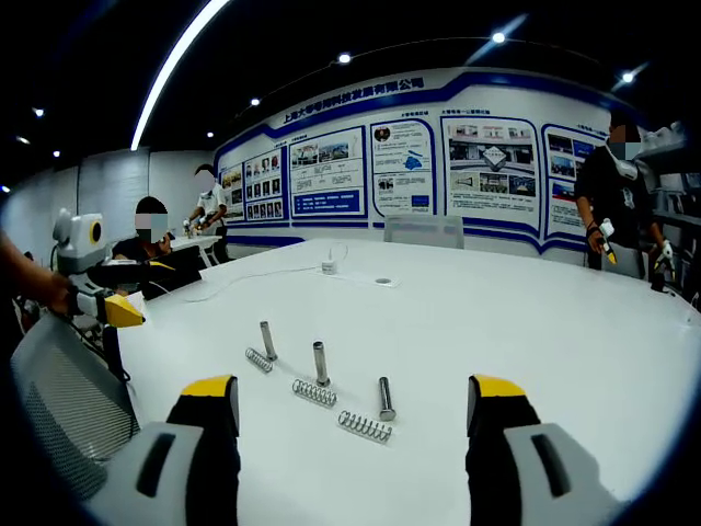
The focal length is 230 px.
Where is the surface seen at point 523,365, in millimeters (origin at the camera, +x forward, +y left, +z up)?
(237, -233, -130)

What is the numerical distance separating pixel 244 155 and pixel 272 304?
3885 millimetres

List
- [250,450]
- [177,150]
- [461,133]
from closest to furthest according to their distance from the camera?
[250,450] < [461,133] < [177,150]

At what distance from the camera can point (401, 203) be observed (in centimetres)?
224.9

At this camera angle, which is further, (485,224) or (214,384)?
(485,224)

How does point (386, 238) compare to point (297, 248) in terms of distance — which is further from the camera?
point (386, 238)

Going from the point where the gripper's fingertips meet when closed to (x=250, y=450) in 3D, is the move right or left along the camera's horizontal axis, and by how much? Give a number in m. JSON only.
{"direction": "left", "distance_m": 0.101}

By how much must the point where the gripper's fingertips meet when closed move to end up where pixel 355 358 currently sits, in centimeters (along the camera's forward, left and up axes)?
(17.4, 0.3, -5.8)

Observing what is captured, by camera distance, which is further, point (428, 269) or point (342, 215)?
point (342, 215)

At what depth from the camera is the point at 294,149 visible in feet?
8.975

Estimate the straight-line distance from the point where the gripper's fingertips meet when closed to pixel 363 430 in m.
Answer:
0.109

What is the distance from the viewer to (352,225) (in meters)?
2.618

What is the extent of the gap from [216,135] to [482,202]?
16.437 feet

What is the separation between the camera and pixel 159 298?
1.622 feet

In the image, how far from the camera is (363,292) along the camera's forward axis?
1.756 feet

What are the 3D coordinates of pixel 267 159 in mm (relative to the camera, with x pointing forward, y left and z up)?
(3026, 1319, 1698)

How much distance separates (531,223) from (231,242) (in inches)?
188.00

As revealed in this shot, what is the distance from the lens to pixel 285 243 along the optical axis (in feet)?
10.771

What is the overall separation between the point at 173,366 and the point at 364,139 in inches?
101.37

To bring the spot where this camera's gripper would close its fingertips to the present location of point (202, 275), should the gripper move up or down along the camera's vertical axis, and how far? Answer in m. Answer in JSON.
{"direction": "up", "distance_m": 0.046}

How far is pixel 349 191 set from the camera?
2.505 meters

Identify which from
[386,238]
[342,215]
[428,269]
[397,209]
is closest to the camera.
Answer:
[428,269]

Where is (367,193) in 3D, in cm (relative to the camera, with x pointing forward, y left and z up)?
(240.6, -13.8, 84.8)

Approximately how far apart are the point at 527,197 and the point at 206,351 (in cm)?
235.0

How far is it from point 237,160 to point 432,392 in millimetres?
4432

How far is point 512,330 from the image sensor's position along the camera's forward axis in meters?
0.325

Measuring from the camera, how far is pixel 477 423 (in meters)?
0.092
